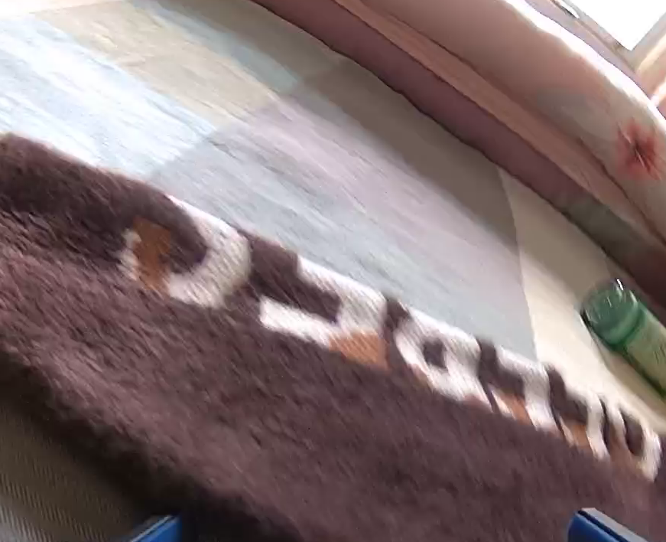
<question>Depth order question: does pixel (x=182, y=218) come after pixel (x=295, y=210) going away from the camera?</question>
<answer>Nope</answer>
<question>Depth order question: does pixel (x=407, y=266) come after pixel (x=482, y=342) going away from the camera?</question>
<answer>Yep</answer>
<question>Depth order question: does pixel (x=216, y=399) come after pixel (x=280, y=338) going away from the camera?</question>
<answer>Nope</answer>
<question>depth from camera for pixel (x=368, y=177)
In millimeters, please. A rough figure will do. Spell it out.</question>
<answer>Three hundred ninety-seven millimetres</answer>
